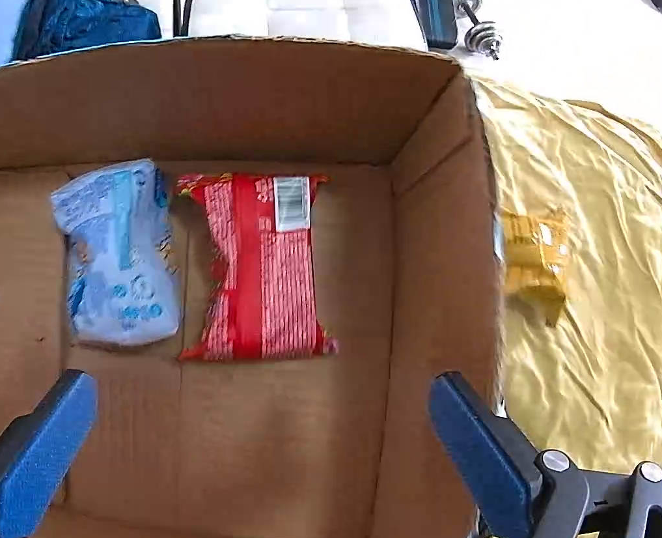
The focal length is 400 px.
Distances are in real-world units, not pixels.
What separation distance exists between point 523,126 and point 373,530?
1.019 feet

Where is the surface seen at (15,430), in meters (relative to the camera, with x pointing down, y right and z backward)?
(0.039, -0.071, -0.066)

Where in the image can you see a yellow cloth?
(610, 208)

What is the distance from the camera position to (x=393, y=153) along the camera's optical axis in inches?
8.93

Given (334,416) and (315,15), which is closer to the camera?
(334,416)

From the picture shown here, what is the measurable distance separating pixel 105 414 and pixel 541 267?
313 mm

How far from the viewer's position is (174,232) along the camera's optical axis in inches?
8.77

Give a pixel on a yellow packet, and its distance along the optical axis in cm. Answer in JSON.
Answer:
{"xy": [535, 250], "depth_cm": 26.8}

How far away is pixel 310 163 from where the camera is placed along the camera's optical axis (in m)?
0.239

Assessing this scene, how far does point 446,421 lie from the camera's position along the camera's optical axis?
10.7 cm

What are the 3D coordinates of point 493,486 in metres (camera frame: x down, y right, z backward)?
(0.050, 0.040, -0.078)

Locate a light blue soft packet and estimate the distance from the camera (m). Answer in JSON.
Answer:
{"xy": [122, 253], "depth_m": 0.198}

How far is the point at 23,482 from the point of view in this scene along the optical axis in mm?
57

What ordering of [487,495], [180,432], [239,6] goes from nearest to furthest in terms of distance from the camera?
[487,495] → [180,432] → [239,6]

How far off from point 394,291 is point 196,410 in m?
0.137

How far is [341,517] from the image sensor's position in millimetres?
222

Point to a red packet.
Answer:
(262,266)

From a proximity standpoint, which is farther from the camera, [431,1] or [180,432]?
[431,1]

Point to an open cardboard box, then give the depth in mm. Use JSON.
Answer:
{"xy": [434, 221], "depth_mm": 184}

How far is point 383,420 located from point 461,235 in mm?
129

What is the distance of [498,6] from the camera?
1.188 meters

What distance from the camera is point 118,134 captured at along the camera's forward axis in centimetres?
19.0
